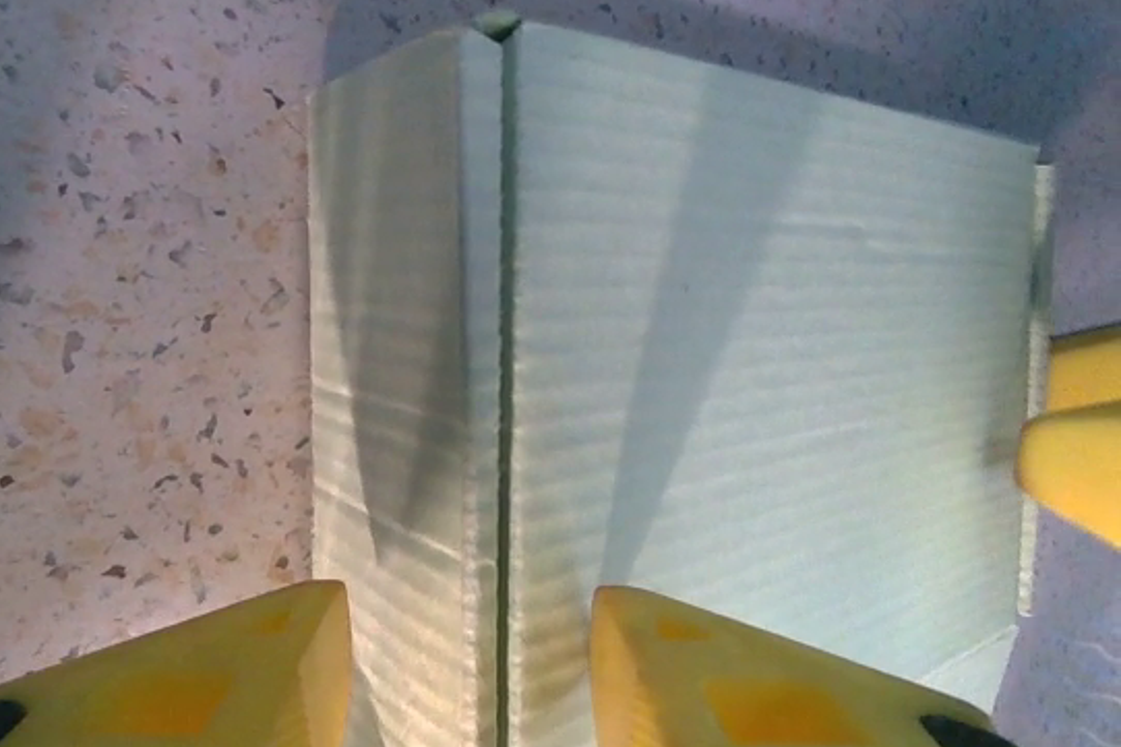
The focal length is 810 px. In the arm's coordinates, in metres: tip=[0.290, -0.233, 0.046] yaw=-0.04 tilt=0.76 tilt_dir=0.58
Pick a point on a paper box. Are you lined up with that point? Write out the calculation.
Paper box: at (677, 325)
Going straight down, the gripper lands at: (470, 630)
Gap right in the picture ≈ 0.027 m
Gap up in the picture ≈ 0.035 m
Picture right, in the arm's axes = (cos(yaw), sin(yaw)) = (cos(-0.04), sin(-0.04)) = (0.999, -0.040)
Picture up, in the arm's axes = (-sin(yaw), cos(yaw)) = (0.040, 0.999)
Move = gap right * picture right + gap up * picture up = 0.027 * (0.999, -0.040) + 0.035 * (0.040, 0.999) = (0.028, 0.034) m
Target = tip + move = (0.290, -0.233) + (0.028, 0.034) = (0.318, -0.199) m
Distance to move = sqrt(0.028^2 + 0.034^2) = 0.044 m
Lined up (within 0.02 m)? 0.044 >= 0.02, so no
